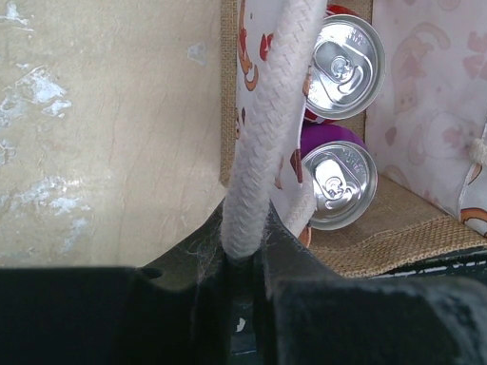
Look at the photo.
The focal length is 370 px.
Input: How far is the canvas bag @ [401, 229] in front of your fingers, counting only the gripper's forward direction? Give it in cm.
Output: 2.2cm
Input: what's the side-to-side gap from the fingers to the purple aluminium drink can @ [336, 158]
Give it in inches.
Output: 1.8in to the right
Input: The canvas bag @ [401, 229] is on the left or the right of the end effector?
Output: right
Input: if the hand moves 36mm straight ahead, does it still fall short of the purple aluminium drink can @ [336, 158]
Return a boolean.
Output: true
